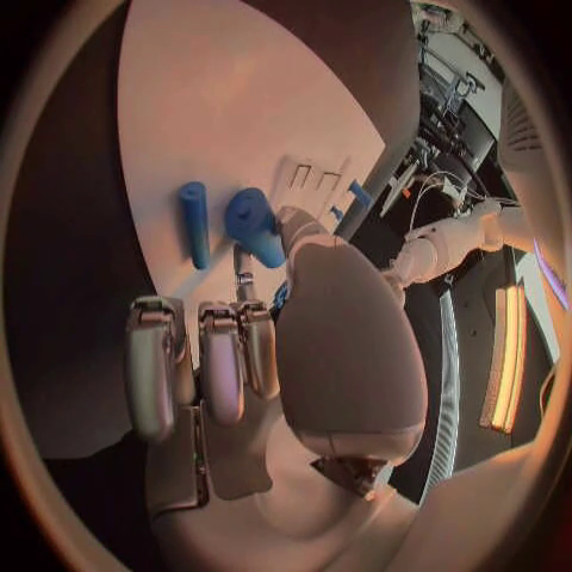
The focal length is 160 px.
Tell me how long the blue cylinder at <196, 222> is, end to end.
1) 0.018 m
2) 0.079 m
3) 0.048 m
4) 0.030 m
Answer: 3) 0.048 m
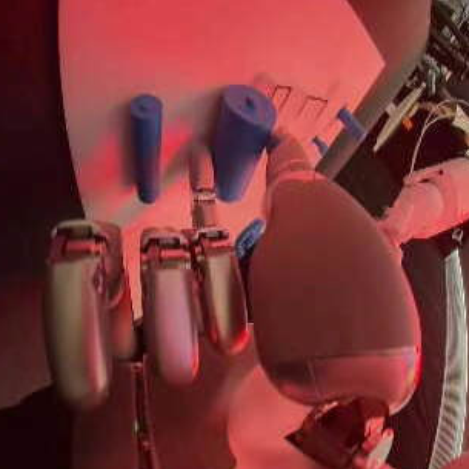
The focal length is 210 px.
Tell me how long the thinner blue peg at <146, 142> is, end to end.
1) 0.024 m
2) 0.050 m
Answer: 2) 0.050 m
